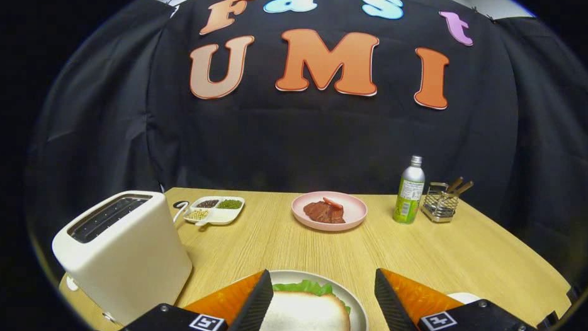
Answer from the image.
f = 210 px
**How far from the bottle at (x=410, y=192) is the white bread slice at (x=303, y=323)? (Unit: centimeters)**
42.8

**How far away from the viewer does the white bread slice at (x=303, y=323) sit? (Unit: centimeters)**
17.5

**How far from the spot at (x=316, y=125) is the spot at (x=186, y=192)? (Unit: centimeters)**
57.6

**Tell me how far into the scene the spot at (x=405, y=159) sits, measured from the camera. (Unit: centimeters)**
73.3

